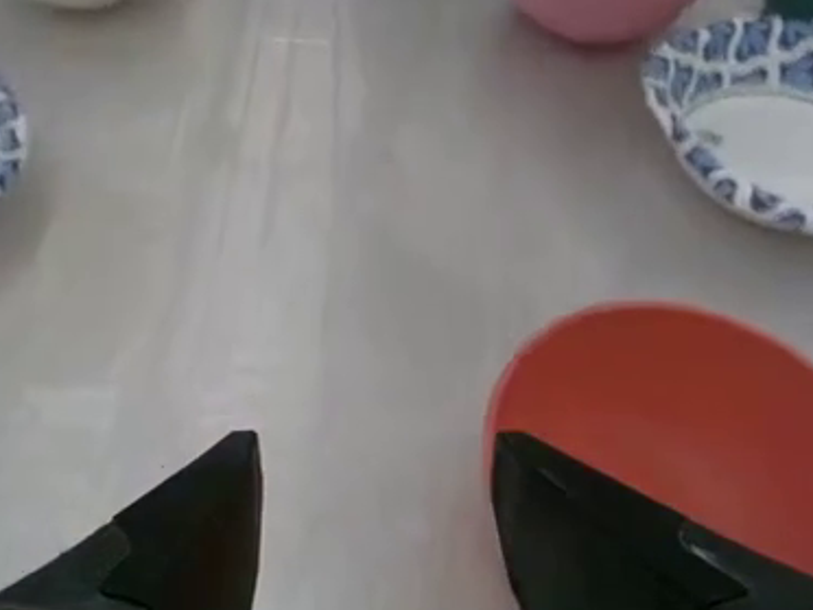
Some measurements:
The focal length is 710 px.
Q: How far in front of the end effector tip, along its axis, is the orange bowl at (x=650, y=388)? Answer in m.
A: 0.194 metres.
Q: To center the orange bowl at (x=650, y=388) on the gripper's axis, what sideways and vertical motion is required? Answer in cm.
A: Right 14.1 centimetres, down 7.1 centimetres.
